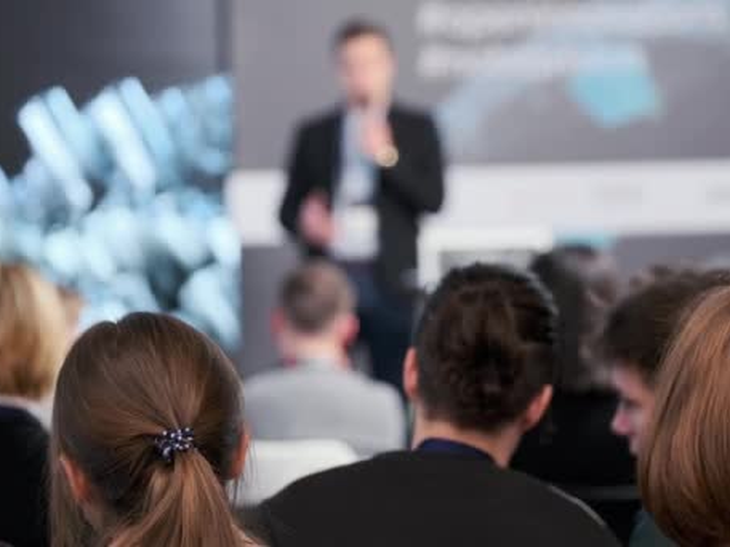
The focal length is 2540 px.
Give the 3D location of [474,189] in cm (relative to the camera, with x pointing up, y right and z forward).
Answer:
(37, 48, 1108)

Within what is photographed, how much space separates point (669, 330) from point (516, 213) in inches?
276

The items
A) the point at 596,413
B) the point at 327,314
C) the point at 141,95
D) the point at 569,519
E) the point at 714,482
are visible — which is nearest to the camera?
the point at 714,482

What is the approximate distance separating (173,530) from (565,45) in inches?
340

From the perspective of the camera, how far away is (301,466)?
16.6 feet

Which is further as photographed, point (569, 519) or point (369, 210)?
point (369, 210)

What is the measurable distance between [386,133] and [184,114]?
855 mm

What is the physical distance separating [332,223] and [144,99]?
0.94 metres

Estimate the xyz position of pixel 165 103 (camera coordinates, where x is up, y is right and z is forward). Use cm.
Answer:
(71, -84, 1067)

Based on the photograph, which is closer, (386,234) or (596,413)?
(596,413)

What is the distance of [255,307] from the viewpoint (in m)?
10.9

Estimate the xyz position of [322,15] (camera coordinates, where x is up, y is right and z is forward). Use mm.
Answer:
(1101, -181, 10836)

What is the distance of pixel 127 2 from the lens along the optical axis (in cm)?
1051

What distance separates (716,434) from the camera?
8.37ft

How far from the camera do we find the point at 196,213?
10.7 meters

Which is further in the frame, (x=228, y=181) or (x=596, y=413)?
(x=228, y=181)

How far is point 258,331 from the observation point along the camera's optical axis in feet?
35.7

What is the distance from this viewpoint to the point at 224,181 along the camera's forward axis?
35.2 ft

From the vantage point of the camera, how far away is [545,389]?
397 centimetres

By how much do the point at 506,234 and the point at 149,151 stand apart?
5.32 ft

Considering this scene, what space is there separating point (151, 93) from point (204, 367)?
7.78m

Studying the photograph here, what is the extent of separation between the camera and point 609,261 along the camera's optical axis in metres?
6.88

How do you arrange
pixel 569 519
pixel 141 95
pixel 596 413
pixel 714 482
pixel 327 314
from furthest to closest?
pixel 141 95 → pixel 327 314 → pixel 596 413 → pixel 569 519 → pixel 714 482
